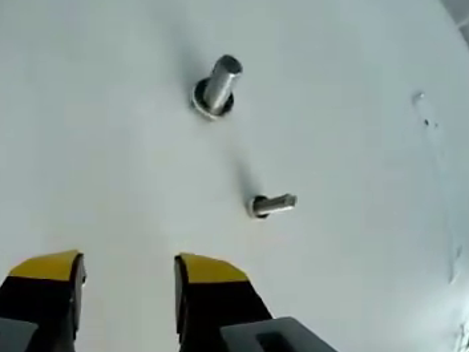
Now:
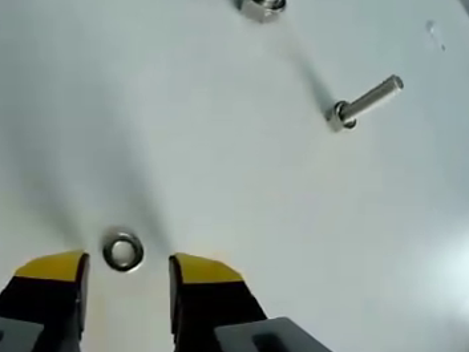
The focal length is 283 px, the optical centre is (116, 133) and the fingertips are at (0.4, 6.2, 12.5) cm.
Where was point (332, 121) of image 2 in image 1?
[249, 211]
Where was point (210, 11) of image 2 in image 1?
[166, 111]
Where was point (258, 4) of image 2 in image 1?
[205, 111]
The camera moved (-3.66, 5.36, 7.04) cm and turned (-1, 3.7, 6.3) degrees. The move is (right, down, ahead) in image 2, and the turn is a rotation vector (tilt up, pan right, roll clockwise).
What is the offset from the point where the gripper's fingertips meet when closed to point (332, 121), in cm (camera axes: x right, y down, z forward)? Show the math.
In image 1: (249, 211)
Lens distortion: too large to triangulate
Estimated depth ≈ 13.8 cm
Right of the camera ≈ 13.5 cm
Down from the camera ≈ -0.7 cm
From the fingertips = (right, down, depth) − fingertips = (13.5, -0.7, 13.8) − (0.4, 6.2, 12.5) = (13.1, -6.9, 1.3) cm
Between the fingers? no
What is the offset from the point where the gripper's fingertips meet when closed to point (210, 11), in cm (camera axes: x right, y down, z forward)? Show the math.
In image 1: (166, 111)
Lens distortion: too large to triangulate
Estimated depth ≈ 16.7 cm
Right of the camera ≈ 6.2 cm
Down from the camera ≈ -8.0 cm
From the fingertips = (right, down, depth) − fingertips = (6.2, -8.0, 16.7) − (0.4, 6.2, 12.5) = (5.8, -14.2, 4.2) cm
Between the fingers? no
